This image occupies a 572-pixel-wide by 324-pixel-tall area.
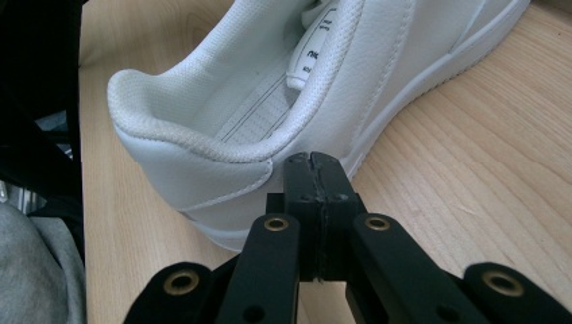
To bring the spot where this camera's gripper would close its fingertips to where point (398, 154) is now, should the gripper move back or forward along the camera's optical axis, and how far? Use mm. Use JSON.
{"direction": "forward", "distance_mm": 52}

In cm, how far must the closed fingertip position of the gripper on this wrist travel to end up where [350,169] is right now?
5.2

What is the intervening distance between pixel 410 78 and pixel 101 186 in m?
0.215

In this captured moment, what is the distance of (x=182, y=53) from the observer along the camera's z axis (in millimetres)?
261

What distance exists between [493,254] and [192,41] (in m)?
0.270

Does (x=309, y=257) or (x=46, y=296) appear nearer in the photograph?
(x=309, y=257)

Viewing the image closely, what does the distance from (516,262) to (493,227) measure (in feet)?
0.054

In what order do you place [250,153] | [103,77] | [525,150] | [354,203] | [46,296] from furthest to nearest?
[103,77] → [46,296] → [525,150] → [250,153] → [354,203]

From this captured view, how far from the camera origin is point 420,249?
0.062 m

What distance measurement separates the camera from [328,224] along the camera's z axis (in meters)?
0.077

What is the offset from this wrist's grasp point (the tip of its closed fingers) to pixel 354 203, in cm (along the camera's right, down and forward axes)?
(0.9, 0.4, -3.5)

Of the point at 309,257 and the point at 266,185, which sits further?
the point at 266,185

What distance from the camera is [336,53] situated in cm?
9.6

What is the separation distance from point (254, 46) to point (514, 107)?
14.6cm

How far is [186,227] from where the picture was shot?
0.579 ft

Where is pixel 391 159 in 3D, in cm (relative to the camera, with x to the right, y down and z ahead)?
(5.9, -0.1, 16.4)

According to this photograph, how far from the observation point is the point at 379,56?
103 mm

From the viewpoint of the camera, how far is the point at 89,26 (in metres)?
0.332

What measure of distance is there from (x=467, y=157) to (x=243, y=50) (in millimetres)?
130

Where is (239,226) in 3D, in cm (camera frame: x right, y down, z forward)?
(-2.1, 3.0, 13.6)

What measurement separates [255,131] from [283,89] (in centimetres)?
3.1

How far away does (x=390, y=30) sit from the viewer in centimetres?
9.8

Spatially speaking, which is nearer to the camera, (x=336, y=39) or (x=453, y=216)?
(x=336, y=39)

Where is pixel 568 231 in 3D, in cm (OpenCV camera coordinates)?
(12.3, 3.0, 12.7)

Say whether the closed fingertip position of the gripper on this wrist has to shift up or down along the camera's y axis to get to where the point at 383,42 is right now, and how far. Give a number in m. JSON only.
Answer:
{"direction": "up", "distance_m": 0.047}

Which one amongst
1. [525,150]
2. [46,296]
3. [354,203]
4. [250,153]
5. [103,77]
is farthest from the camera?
[103,77]

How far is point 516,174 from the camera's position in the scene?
0.144m
